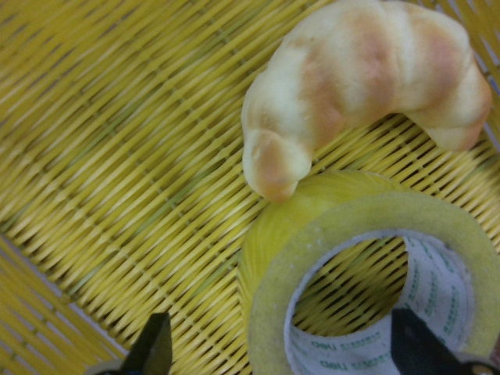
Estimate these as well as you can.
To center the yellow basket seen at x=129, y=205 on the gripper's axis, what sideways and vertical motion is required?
It's 2.8 inches left and 1.9 inches up.
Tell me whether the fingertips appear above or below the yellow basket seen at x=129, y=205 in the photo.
In the photo, the fingertips are below the yellow basket seen at x=129, y=205.
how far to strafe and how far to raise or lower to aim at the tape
Just 0.8 inches right and 2.0 inches up.
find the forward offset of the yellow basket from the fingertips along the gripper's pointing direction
Approximately 0.6 inches.
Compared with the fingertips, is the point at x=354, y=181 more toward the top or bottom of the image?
The point at x=354, y=181 is closer to the top edge than the fingertips.
